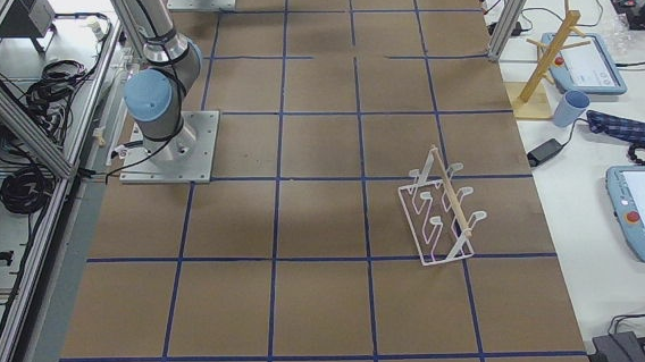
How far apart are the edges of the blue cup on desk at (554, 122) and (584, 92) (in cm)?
12.8
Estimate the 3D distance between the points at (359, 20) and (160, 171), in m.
0.883
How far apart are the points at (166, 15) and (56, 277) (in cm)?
144.3
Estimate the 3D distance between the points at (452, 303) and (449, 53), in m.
0.864
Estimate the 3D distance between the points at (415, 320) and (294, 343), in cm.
28.6
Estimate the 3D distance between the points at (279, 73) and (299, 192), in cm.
46.6
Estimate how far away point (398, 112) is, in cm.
130.0
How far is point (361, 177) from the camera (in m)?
1.183
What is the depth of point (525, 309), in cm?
99.3
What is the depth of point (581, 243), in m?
1.157
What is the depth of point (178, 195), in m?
1.157
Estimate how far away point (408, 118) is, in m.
1.291
